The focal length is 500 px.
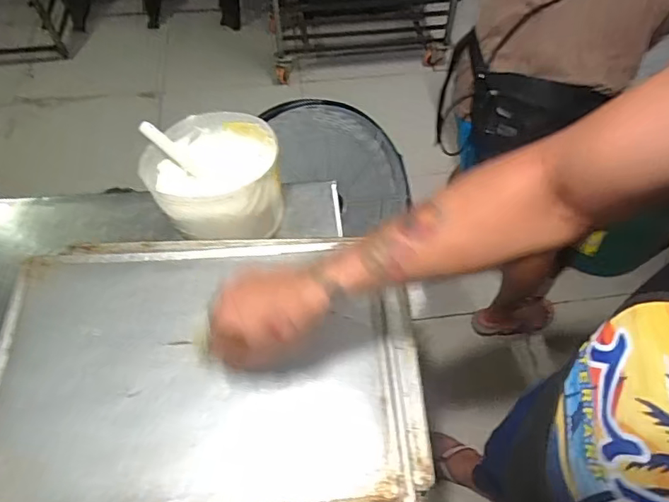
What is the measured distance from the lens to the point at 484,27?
35.21 inches

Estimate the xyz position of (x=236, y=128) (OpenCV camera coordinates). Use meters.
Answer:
(-0.137, -0.172, 0.710)

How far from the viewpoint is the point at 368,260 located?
1.405 ft

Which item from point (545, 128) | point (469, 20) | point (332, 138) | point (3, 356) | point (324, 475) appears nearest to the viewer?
point (324, 475)

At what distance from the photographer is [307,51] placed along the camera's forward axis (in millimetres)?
2092

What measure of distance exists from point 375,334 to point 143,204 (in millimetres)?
415

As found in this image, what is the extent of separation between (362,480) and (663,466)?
32.1 centimetres

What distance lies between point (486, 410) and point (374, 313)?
917 mm

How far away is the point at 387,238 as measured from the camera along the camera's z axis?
0.429 meters

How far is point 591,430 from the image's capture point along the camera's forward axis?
0.310m

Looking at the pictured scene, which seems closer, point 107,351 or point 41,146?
point 107,351

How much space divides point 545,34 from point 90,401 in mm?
848

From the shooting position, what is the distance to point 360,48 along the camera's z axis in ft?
6.889

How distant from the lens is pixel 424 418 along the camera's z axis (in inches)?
22.35

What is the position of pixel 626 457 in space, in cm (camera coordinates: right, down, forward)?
(16.9, 12.0, 28.0)

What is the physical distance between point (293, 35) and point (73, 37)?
0.941 m

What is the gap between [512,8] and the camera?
83.6 centimetres

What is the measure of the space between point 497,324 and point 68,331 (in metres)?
1.219

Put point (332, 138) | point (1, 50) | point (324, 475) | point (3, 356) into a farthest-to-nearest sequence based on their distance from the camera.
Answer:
point (1, 50), point (332, 138), point (3, 356), point (324, 475)

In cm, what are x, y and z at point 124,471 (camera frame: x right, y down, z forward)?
(-22.0, 23.2, 52.5)

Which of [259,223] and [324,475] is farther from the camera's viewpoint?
[259,223]

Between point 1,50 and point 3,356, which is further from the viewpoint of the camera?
point 1,50

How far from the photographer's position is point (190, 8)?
2300mm
